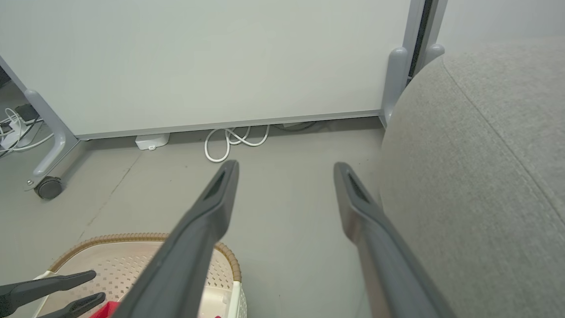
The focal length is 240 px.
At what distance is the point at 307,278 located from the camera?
437 millimetres

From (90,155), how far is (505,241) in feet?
3.288

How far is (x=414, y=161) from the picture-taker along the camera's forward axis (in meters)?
0.260

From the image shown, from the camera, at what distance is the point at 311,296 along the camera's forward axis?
41.5 centimetres

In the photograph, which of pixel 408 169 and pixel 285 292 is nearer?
pixel 408 169

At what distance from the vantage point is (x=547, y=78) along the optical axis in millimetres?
185

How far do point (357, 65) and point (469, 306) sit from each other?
1.690 ft

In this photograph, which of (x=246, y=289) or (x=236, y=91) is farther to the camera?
(x=236, y=91)

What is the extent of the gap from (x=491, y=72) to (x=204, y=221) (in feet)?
0.938

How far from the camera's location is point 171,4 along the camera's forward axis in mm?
477

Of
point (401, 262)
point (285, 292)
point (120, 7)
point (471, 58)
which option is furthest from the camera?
point (120, 7)

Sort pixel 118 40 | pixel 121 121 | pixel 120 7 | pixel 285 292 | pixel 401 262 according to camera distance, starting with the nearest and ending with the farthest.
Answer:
pixel 401 262 < pixel 285 292 < pixel 120 7 < pixel 118 40 < pixel 121 121

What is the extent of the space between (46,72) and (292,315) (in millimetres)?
802

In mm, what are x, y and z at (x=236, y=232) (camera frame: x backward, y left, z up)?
(-521, 100, -159)

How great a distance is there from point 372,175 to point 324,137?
18.7cm

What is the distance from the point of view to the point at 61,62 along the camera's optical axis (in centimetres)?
56.9

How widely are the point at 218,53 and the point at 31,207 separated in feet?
2.217

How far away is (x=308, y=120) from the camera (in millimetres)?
671

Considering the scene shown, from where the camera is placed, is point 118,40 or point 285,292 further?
point 118,40

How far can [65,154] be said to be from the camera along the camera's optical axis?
0.703 meters

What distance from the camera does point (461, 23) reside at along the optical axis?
1.572ft

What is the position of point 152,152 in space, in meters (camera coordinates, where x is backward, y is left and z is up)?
(-0.752, 0.406, 0.019)

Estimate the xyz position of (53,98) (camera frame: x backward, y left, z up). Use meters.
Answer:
(-0.644, 0.628, 0.167)
